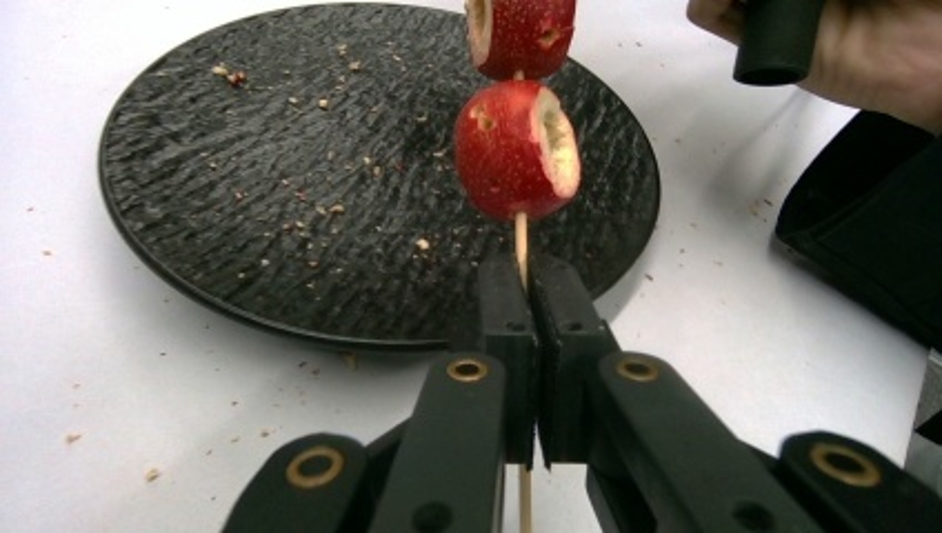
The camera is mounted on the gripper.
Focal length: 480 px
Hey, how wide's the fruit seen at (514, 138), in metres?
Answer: around 0.025 m
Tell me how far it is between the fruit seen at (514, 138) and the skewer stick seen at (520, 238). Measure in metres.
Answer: around 0.022 m
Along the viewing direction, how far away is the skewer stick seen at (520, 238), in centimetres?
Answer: around 10.5 cm
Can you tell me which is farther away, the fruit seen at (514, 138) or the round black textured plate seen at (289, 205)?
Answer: the round black textured plate
